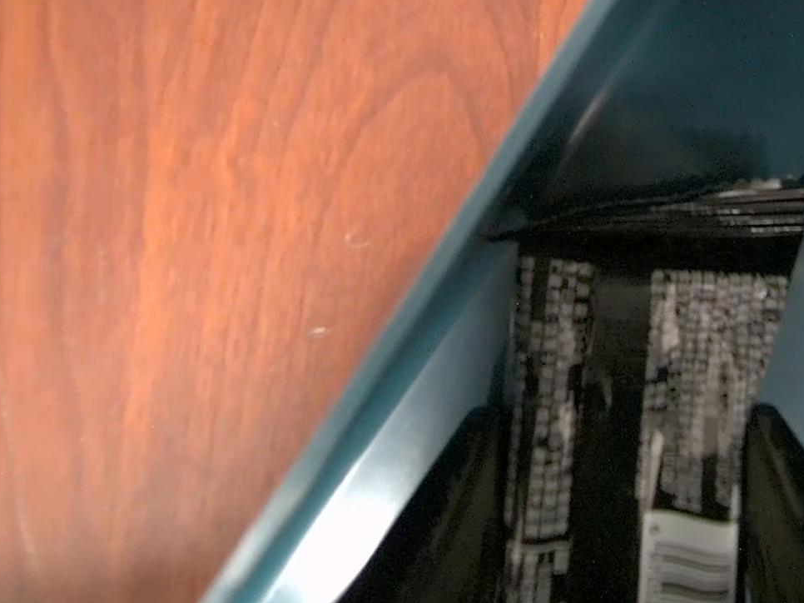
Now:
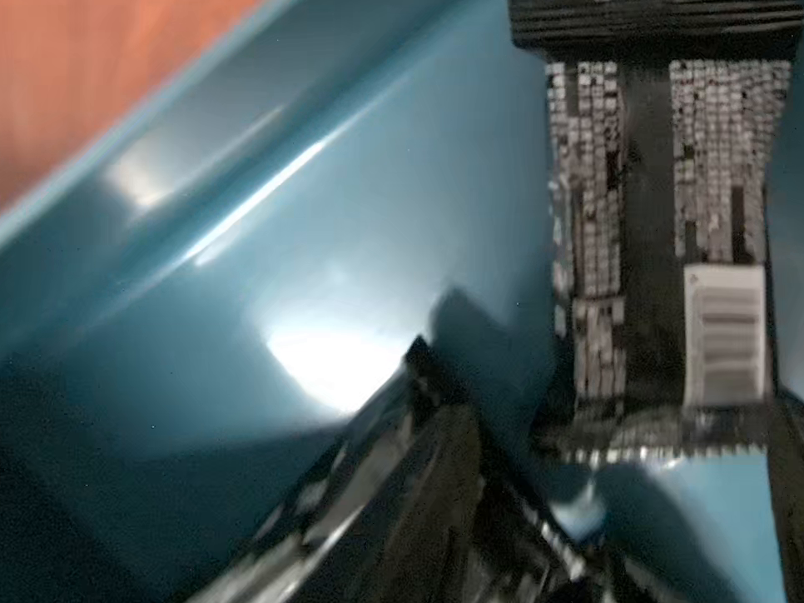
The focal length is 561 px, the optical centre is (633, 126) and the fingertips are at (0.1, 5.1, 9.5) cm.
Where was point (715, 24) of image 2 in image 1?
[705, 225]
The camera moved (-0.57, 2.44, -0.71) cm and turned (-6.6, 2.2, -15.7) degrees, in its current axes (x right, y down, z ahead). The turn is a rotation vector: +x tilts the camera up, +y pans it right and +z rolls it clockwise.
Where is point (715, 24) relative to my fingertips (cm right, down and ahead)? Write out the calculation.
In image 1: (705, 225)
Lens distortion: small, but non-square pixels can throw off triangulation
Estimated depth: about 10.4 cm
Right of the camera = (x - centre x) * depth / focal length = (715 - 633) * 10.4 / 561 = 1.5 cm
Down from the camera = (y - centre y) * depth / focal length = (24 - 126) * 10.4 / 561 = -1.9 cm
Offset = (right, down, depth) - fingertips = (1.5, -1.9, 10.4) - (0.1, 5.1, 9.5) = (1.4, -7.0, 0.9) cm
Between the fingers? no
